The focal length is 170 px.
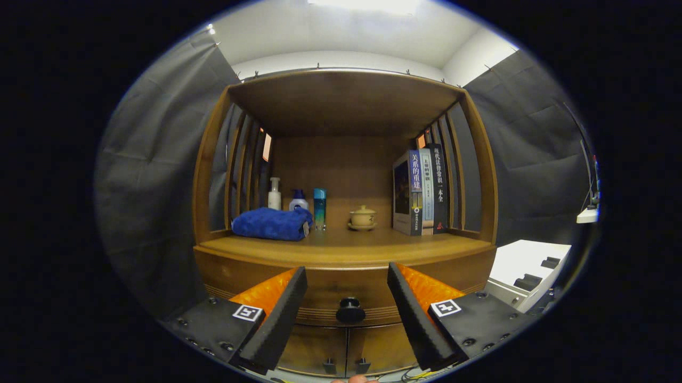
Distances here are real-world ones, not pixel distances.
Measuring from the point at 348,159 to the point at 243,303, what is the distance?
2.161 feet

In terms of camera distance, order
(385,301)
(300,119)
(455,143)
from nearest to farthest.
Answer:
(385,301)
(455,143)
(300,119)

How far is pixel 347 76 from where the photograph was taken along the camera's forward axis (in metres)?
0.32

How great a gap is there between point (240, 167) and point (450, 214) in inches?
24.47

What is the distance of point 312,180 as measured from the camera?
68.0cm

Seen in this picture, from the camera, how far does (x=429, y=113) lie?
18.22 inches

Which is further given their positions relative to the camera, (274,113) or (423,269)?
(274,113)

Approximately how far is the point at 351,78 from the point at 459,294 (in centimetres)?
48.4

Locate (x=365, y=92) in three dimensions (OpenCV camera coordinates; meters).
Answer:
(0.054, -0.333, 0.392)

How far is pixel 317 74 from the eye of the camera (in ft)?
1.01

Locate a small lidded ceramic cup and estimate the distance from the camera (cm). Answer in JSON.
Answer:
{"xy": [363, 217], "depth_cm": 57.1}

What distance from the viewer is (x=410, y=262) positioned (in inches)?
9.19

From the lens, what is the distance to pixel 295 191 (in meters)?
0.63

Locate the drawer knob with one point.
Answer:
(350, 309)

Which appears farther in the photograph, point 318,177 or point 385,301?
point 318,177

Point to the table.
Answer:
(346, 250)

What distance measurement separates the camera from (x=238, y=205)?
42.1cm

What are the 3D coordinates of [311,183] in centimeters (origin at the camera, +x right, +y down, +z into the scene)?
(-13.4, -6.7, 68.0)

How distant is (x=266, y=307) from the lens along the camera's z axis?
0.08 meters

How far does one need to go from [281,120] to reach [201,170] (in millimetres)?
382
